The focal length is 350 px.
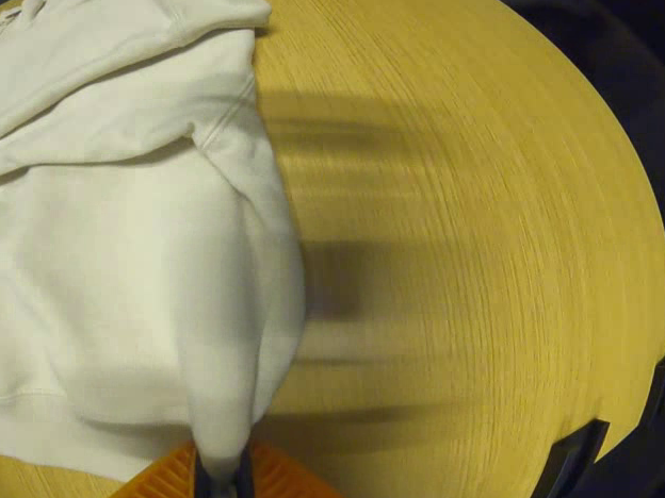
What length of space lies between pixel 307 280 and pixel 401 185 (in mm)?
75

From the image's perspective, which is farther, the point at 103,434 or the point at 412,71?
the point at 412,71

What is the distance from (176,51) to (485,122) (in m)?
0.200

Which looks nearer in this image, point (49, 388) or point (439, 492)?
point (49, 388)

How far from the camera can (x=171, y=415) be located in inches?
4.51

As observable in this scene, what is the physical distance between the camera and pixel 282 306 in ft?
0.457

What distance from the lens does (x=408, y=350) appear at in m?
0.156

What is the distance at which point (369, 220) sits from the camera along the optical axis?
167 millimetres

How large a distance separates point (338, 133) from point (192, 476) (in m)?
0.191

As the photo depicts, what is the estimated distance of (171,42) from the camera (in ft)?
0.504

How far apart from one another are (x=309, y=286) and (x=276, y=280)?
1.9 centimetres

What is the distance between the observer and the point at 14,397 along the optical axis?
3.80 inches

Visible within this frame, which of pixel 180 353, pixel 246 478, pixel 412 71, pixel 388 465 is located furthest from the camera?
pixel 412 71

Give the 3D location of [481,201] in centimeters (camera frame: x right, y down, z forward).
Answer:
(8.7, -3.2, 18.3)

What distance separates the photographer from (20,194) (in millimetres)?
118

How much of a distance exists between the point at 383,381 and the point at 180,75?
211mm

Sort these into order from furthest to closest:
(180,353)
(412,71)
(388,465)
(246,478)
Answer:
(412,71)
(388,465)
(180,353)
(246,478)

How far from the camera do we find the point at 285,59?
0.614 feet

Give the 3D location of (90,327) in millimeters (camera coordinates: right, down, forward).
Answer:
(-100, 37, 113)

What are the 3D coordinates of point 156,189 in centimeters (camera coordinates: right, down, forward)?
(-7.6, -3.2, 13.6)

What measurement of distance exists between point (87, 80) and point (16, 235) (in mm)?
114

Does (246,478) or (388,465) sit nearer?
(246,478)

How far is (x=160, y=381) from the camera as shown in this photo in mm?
116
